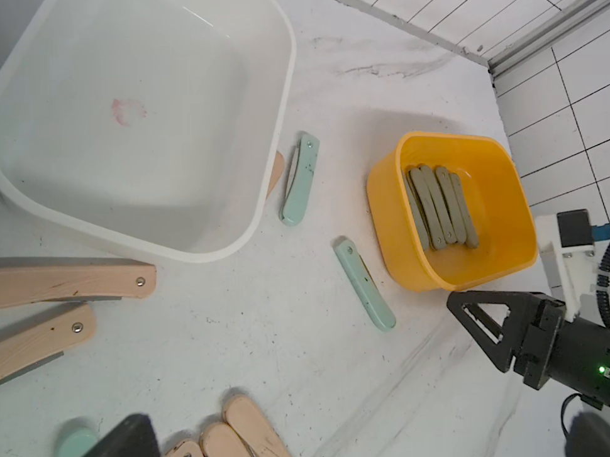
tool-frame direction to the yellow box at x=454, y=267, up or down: down
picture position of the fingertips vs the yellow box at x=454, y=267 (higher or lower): lower
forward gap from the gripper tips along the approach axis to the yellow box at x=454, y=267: 36.6 centimetres
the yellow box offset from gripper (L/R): right: 12.7 centimetres
